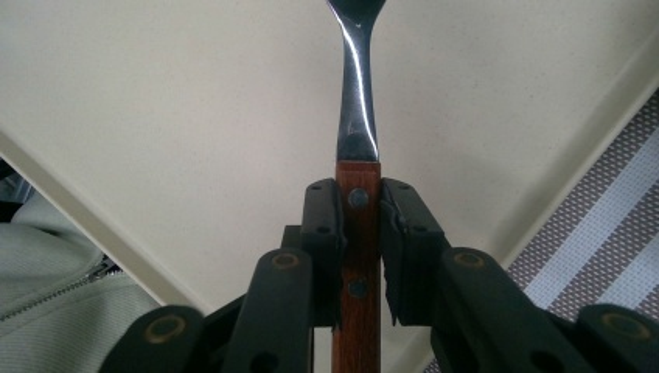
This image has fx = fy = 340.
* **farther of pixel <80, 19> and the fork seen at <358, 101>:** pixel <80, 19>
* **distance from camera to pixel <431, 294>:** 7.7 centimeters
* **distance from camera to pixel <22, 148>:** 22.6 centimeters
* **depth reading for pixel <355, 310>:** 9.5 centimeters
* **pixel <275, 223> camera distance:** 17.6 centimeters
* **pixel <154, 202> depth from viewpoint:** 19.8 centimeters
